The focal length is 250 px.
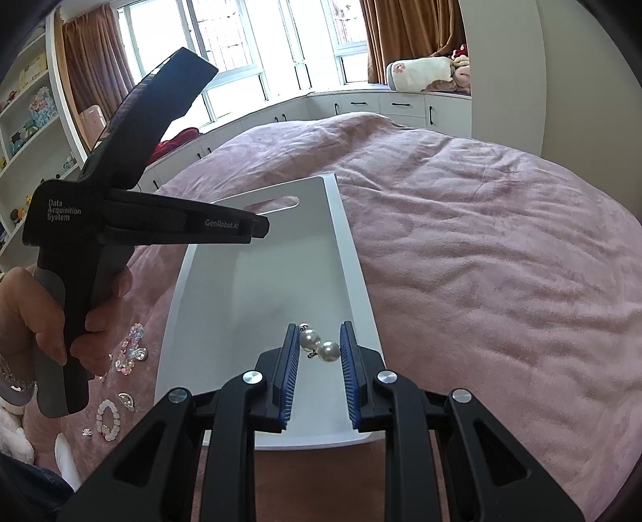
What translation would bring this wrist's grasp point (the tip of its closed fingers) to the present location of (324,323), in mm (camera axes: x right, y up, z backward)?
(3, -28, -152)

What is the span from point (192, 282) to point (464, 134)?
1.631 m

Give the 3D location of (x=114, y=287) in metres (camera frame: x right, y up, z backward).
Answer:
(-0.112, -0.011, -0.099)

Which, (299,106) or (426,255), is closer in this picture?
(426,255)

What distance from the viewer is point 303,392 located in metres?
0.236

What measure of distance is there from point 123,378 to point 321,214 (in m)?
0.391

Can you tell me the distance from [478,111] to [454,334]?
1181 mm

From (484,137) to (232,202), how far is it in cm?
121.9

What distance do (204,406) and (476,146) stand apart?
79.3 centimetres

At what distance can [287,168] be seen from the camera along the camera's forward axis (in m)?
0.521

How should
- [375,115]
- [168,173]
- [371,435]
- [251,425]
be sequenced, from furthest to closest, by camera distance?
1. [168,173]
2. [375,115]
3. [371,435]
4. [251,425]

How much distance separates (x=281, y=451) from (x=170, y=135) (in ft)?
7.694

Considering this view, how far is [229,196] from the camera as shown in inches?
18.92

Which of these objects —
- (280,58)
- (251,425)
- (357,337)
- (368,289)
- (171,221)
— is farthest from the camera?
(280,58)

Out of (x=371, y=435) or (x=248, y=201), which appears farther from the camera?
(x=248, y=201)

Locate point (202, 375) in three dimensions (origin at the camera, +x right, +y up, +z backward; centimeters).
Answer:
(-11.9, -10.9, -21.2)

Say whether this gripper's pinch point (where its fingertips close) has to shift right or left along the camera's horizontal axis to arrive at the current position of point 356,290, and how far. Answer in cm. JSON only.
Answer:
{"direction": "right", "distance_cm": 2.6}

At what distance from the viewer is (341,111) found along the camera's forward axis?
1.717 m

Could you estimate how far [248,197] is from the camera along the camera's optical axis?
1.033 ft

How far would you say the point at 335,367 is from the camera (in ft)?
0.813

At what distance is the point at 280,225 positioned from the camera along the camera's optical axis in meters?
0.355

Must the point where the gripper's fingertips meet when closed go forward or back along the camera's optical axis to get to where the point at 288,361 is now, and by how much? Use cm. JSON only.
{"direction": "back", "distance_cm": 3.7}

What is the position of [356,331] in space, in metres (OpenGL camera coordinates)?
(0.025, -0.045, -0.168)

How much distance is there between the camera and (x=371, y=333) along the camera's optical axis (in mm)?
165

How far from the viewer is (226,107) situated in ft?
6.343

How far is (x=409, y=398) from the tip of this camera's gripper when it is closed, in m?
0.068

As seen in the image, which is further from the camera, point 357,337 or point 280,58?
point 280,58
